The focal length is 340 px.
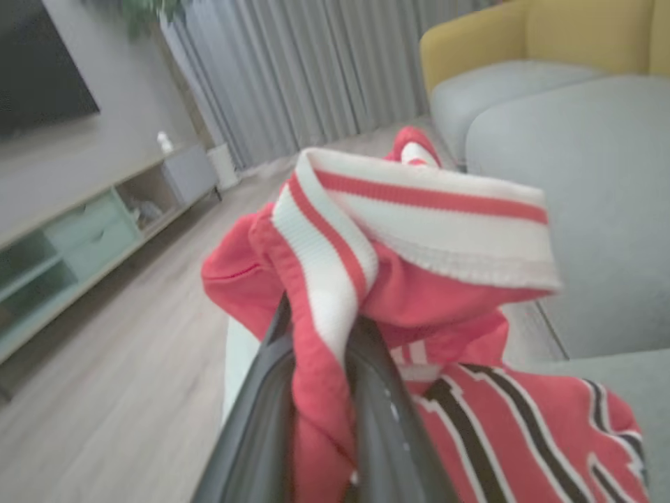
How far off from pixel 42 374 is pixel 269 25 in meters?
3.230

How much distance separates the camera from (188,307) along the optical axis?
1.404m

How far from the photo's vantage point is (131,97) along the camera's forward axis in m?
2.493

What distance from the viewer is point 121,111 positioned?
7.803ft

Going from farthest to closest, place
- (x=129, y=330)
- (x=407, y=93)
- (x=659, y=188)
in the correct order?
(x=407, y=93) → (x=129, y=330) → (x=659, y=188)

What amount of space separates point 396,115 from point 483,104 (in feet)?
7.167

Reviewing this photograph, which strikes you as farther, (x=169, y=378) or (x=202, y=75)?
(x=202, y=75)

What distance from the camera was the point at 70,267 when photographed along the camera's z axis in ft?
4.936

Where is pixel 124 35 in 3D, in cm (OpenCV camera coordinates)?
(-160.7, -165.1, 254.6)

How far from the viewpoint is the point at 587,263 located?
1.621ft

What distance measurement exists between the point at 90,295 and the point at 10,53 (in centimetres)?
132.4

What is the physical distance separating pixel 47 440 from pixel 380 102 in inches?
133.79

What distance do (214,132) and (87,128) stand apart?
1.494 m

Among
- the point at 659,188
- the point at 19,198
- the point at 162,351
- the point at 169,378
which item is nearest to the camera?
the point at 659,188

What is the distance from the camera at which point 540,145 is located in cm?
78.6

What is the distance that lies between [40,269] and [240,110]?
8.678ft

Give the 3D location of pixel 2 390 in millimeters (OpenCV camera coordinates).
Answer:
(-1251, 520, 1164)

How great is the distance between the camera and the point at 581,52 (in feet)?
4.997

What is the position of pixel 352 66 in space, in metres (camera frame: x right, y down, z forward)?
(0.160, -1.729, 3.228)

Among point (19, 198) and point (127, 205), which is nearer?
point (19, 198)

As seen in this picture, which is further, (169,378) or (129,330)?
(129,330)

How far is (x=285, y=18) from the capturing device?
3.103m

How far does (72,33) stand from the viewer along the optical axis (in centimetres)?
210.9
